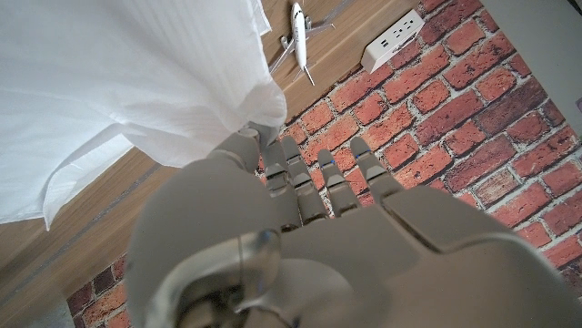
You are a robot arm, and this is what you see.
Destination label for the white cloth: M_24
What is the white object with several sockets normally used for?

Supplying power to electrical devices.

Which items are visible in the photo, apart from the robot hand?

White cloth, model airplane, power strip, wooden surface, brick-patterned surface.

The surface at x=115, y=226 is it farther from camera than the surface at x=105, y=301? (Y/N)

N.

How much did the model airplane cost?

The photo cannot show its price.

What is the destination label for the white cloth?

M_24

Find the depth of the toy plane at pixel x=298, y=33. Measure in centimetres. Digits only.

28.0

